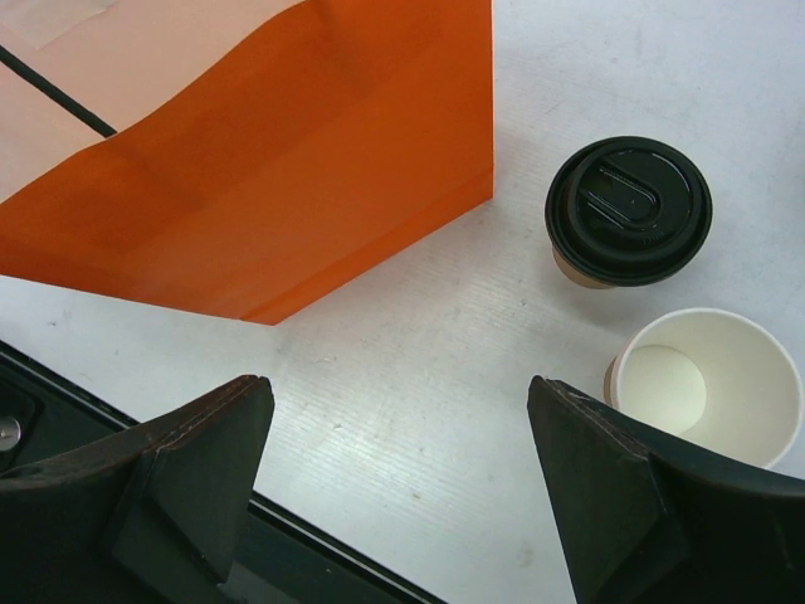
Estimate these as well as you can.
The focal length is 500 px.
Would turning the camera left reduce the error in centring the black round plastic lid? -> No.
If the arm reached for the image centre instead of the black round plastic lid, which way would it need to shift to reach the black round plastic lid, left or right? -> Right.
